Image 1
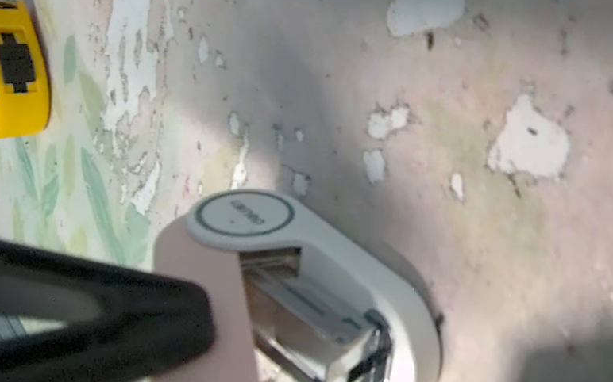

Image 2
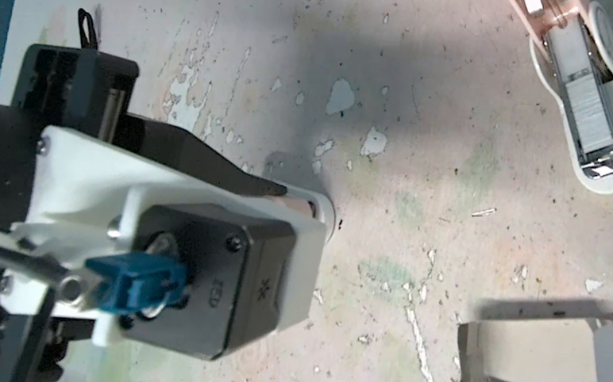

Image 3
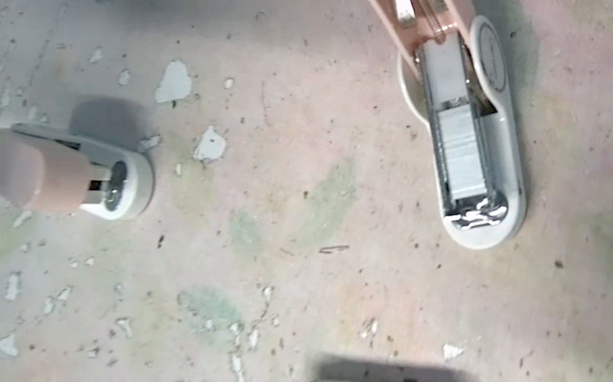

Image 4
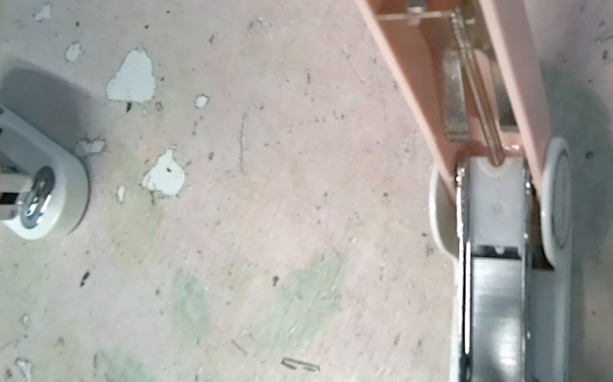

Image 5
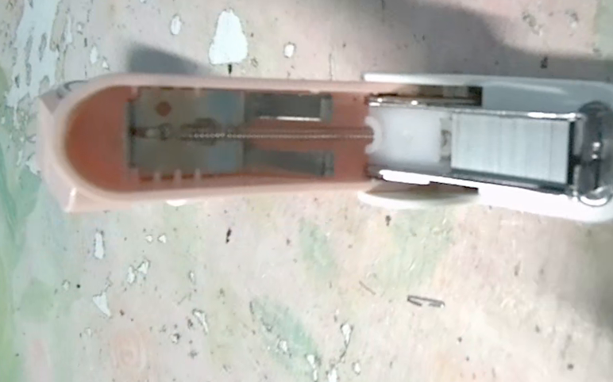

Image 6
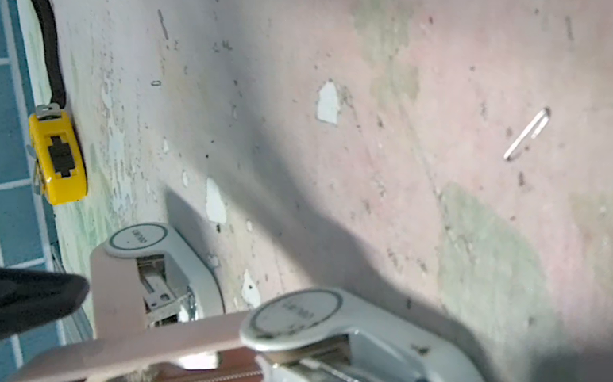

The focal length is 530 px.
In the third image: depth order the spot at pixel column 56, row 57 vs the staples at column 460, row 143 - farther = The spot at pixel column 56, row 57.
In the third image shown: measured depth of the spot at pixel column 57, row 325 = 0.30 m.
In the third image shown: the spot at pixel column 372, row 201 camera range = 0.20 m.
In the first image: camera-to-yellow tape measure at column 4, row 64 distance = 0.31 m.
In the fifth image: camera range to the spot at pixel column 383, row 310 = 0.16 m.
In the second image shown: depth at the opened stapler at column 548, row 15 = 0.18 m.
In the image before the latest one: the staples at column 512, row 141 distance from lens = 0.10 m.
